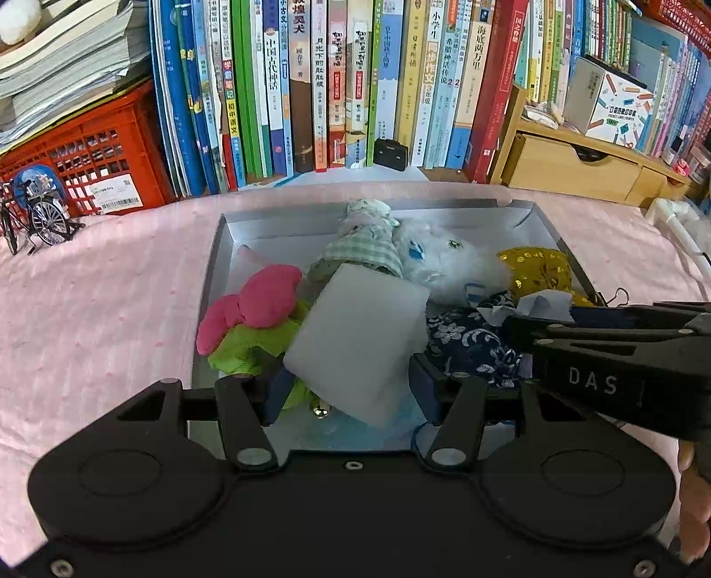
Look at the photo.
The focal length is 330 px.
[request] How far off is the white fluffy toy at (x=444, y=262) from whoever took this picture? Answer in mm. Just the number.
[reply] 207
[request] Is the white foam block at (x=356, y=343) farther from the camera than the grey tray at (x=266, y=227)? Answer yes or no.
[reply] no
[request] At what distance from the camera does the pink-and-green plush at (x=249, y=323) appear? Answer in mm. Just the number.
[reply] 158
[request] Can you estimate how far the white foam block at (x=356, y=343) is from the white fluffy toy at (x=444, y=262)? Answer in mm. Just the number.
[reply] 99
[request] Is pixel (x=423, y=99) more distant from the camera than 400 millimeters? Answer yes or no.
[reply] no
